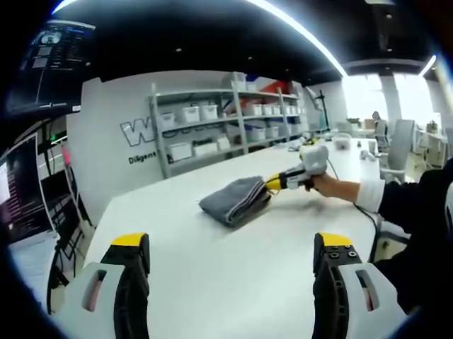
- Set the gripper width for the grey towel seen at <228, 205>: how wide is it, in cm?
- about 17.4 centimeters
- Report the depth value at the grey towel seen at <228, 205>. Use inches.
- about 15.7 inches
